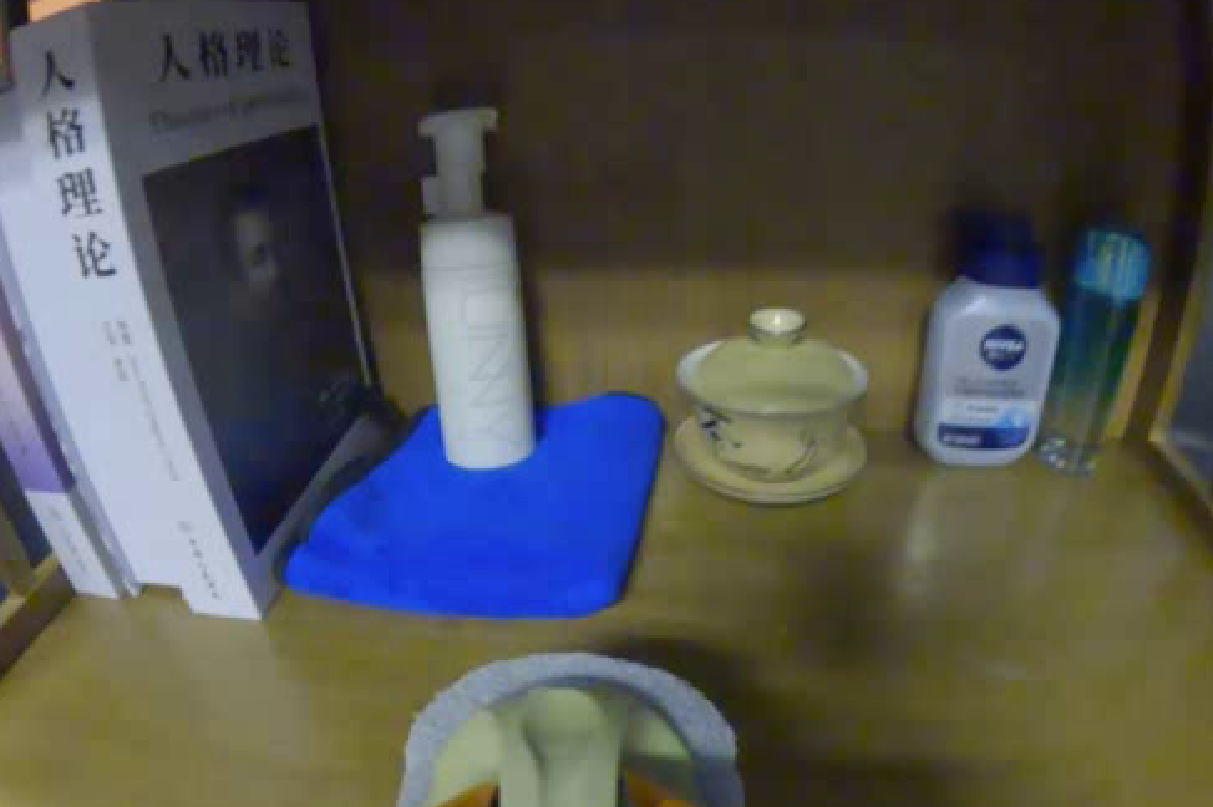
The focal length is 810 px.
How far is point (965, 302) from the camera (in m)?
0.324
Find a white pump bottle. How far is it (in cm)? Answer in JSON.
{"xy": [464, 245], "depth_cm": 32.9}
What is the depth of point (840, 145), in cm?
32.1
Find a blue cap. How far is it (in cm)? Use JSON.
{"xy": [1107, 270], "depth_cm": 29.1}
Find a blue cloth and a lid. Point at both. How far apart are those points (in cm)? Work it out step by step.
Blue cloth: at (442, 539), depth ≈ 31.1 cm
Lid: at (775, 369), depth ≈ 32.5 cm
Difference in the image plane ≈ 15.7 cm
Depth difference = 32.5 − 31.1 = 1.4 cm
Distance = √(difference in the image plane² + depth difference²) = √(15.7² + 1.4²) = 15.8 cm
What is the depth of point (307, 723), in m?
0.251
